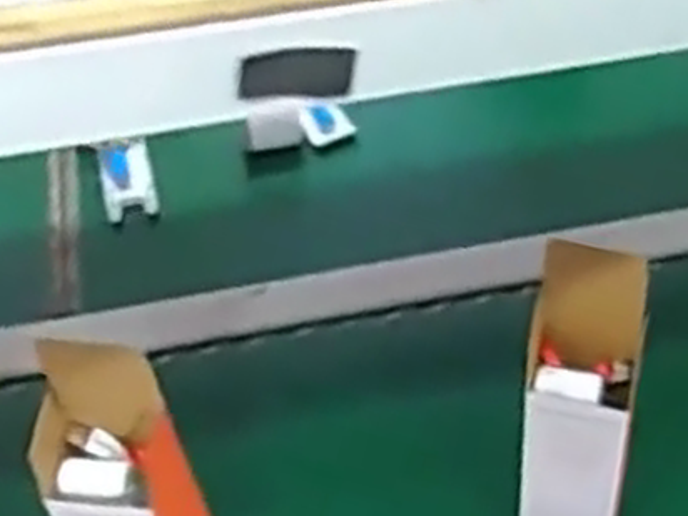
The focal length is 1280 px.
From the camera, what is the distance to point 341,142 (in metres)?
1.151

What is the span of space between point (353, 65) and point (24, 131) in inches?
4.28

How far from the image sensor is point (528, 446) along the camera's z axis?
0.780 m

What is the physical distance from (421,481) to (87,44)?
56.1 centimetres

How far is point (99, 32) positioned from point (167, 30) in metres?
0.021

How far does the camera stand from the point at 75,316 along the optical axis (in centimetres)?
102.1

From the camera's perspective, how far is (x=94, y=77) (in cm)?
43.0

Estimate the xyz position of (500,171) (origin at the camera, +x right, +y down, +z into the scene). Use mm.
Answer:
(143, -79, 1167)

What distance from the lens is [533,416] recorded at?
0.766 metres

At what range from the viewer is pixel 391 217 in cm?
117.4

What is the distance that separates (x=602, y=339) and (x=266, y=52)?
14.99 inches

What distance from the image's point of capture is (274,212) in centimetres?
115.8

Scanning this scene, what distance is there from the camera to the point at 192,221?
44.71 inches

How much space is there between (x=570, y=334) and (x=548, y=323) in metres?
0.015

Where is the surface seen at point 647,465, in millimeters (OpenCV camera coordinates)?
(233, 161, 970)

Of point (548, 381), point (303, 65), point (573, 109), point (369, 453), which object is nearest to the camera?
point (303, 65)

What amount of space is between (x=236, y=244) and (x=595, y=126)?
0.337 metres

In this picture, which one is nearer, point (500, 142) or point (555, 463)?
point (555, 463)

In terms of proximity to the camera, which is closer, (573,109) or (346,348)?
(346,348)

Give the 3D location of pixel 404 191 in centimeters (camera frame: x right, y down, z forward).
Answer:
(5.6, -6.0, 116.8)

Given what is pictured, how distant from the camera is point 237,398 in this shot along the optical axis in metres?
0.962

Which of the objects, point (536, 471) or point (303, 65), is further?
point (536, 471)

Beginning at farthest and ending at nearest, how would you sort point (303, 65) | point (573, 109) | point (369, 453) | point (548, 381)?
point (573, 109), point (369, 453), point (548, 381), point (303, 65)
